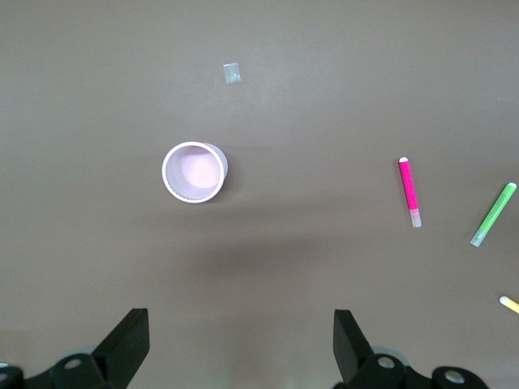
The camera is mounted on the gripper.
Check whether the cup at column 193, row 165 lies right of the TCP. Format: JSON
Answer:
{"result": false}
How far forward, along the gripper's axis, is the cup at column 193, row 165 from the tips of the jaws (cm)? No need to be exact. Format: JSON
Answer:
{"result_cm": 39}
